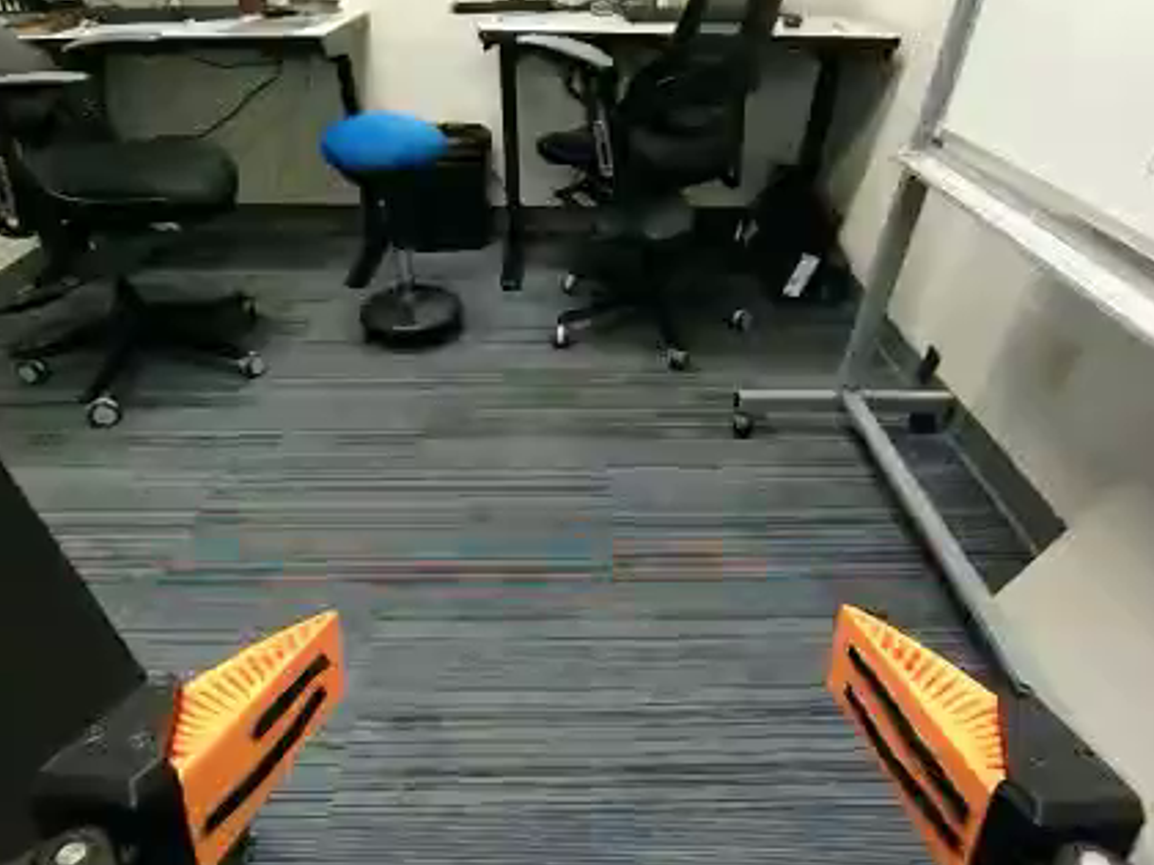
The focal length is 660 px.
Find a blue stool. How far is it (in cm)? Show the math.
Location: (377, 149)
Endpoints: (383, 114), (402, 347)
Size in pixels = √((402 - 383)² + (347 - 114)²) = 234 px
Physical size ≈ 61.3 cm
Depth = focal length × physical size / size in pixels = 660 × 61.3 / 234 = 172.9 cm
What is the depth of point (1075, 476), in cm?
126.3
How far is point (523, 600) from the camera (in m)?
1.266
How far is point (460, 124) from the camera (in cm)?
250.2
